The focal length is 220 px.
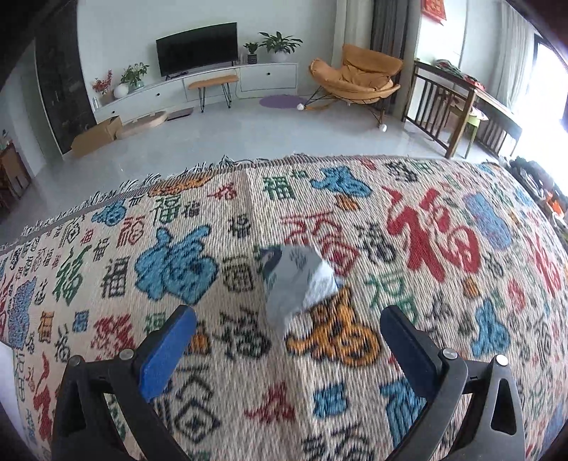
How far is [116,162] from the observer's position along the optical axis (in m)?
1.271

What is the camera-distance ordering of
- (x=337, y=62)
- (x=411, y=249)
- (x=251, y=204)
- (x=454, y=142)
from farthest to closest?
1. (x=337, y=62)
2. (x=454, y=142)
3. (x=251, y=204)
4. (x=411, y=249)

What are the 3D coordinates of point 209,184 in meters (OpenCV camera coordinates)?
(-0.079, -0.061, 0.209)

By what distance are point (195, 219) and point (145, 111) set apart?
2465mm

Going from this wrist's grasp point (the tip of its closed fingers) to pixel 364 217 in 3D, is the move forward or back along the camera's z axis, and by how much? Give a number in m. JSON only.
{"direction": "forward", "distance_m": 0.055}

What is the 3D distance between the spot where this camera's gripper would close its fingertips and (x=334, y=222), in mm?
83

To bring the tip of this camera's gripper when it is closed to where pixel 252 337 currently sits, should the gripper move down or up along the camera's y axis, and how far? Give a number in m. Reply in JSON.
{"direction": "down", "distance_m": 0.022}

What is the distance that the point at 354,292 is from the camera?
142 mm

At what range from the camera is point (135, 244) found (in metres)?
0.163

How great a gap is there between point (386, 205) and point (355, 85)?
143.7 centimetres

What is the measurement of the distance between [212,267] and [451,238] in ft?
0.722

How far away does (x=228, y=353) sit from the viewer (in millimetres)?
116

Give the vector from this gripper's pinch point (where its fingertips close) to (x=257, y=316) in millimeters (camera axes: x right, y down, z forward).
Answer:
(-19, 11, 1)

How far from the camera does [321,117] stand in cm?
157.9

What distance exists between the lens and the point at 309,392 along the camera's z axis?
103 millimetres

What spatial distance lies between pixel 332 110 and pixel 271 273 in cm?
205.7

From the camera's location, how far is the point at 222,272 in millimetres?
150

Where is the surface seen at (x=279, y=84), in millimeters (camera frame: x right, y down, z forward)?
(-77, -1647, 1815)

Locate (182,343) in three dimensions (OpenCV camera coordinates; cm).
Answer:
(-4.8, 4.6, 8.6)

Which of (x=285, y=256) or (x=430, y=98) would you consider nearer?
(x=285, y=256)

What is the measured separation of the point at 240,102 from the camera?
184.5cm

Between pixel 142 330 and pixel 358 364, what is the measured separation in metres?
0.144

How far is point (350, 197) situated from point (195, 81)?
230.8 centimetres

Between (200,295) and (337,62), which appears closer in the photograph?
(200,295)

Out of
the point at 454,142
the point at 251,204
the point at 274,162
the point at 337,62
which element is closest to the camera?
the point at 251,204

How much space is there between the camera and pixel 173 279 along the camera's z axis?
145mm

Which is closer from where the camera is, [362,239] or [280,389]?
[280,389]
